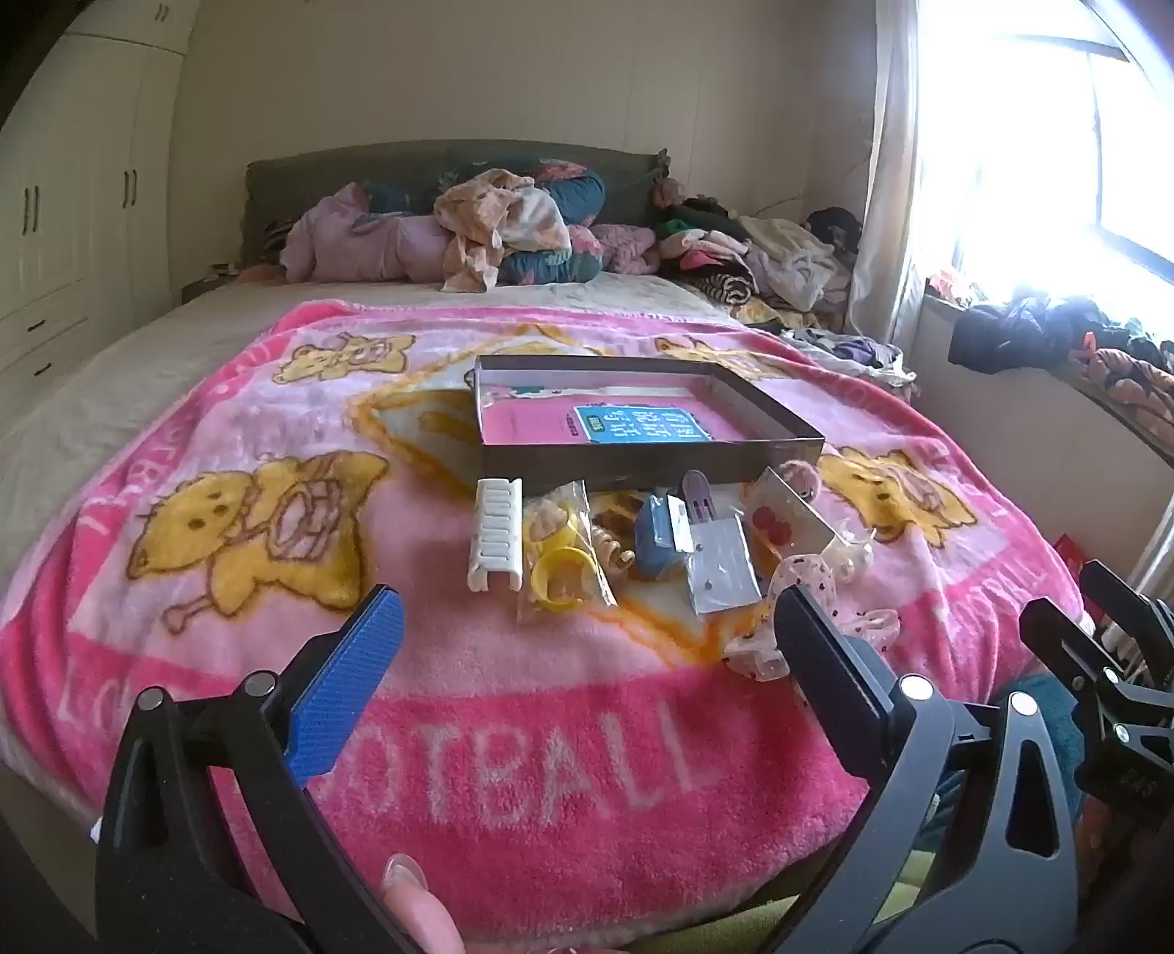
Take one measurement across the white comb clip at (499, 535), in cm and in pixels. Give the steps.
Real size ≈ 2.6 cm
Edge pixels: (474, 535), (522, 535)
Size in pixels = 522 - 474 = 48 px
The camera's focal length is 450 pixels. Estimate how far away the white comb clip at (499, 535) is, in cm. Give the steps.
Depth = focal length * real size / size in pixels = 450 * 2.6 / 48 = 24.4 cm
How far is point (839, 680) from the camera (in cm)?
7.2
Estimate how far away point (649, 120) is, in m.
1.865
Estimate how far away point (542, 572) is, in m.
0.243
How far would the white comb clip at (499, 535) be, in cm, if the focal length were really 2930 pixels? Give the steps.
Depth = focal length * real size / size in pixels = 2930 * 2.6 / 48 = 158.7 cm
